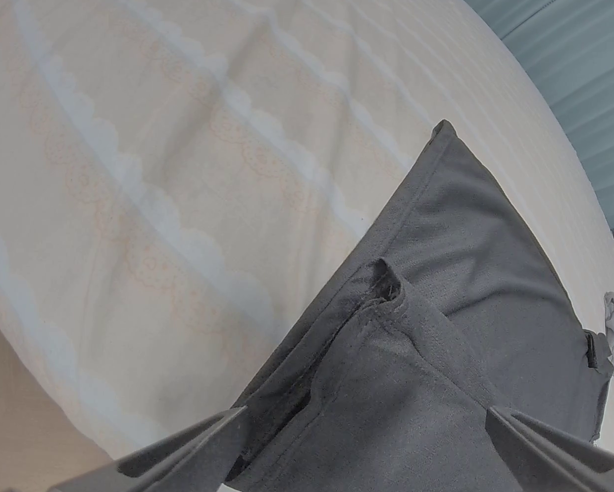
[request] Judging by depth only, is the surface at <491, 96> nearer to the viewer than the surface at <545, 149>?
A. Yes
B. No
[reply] A
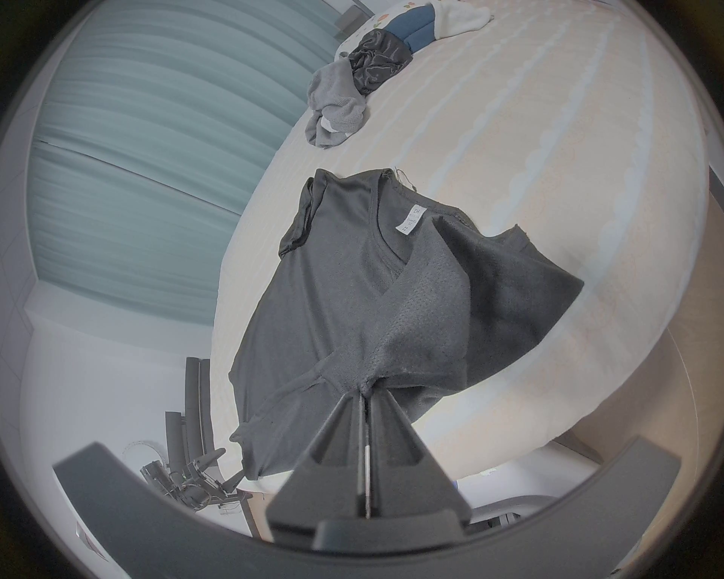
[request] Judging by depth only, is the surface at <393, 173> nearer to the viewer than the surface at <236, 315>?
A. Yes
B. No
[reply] A
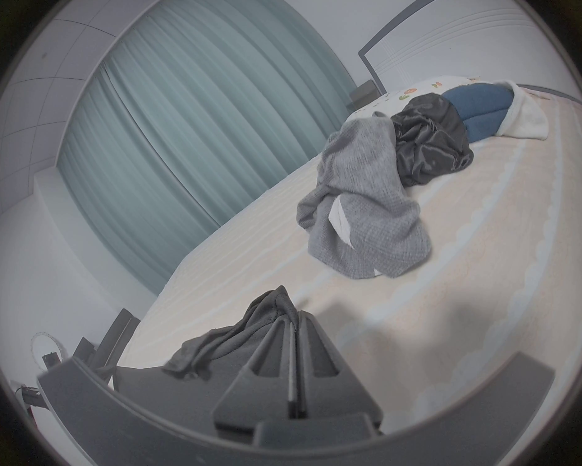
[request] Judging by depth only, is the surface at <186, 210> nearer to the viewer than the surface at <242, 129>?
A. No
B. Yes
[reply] A
